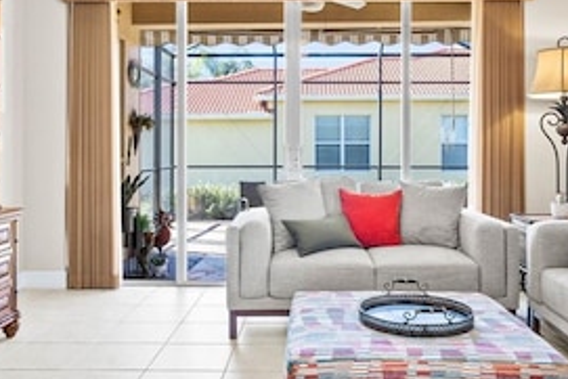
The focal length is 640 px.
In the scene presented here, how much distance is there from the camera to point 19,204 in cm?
490

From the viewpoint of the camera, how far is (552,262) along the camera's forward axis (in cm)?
348

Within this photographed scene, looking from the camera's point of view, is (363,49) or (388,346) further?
(363,49)

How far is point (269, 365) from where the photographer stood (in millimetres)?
3272

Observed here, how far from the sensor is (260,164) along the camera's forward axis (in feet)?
17.3

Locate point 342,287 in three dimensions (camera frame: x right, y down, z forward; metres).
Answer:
(0.33, 0.56, 3.62)

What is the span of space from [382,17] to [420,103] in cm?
75

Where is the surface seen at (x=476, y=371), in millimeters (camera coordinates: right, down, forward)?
(627, 591, 2077)

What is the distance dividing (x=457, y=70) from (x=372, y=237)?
5.83 ft

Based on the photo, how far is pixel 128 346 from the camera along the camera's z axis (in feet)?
11.7

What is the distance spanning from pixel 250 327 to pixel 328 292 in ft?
2.96

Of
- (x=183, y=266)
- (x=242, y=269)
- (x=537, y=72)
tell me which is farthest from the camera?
(x=183, y=266)

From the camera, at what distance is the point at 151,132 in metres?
5.47

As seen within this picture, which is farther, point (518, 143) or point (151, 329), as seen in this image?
point (518, 143)

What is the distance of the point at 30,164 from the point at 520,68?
3840mm

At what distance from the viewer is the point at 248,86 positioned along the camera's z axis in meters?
5.22

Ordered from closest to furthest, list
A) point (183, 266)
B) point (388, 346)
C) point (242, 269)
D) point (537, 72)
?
1. point (388, 346)
2. point (242, 269)
3. point (537, 72)
4. point (183, 266)

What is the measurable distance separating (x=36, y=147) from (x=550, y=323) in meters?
3.84

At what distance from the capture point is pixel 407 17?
4997 mm

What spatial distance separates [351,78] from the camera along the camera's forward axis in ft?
16.7

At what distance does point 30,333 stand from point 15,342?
153 mm

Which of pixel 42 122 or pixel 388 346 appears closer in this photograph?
pixel 388 346

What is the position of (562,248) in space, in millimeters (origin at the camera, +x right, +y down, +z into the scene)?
(1522, 318, 3468)
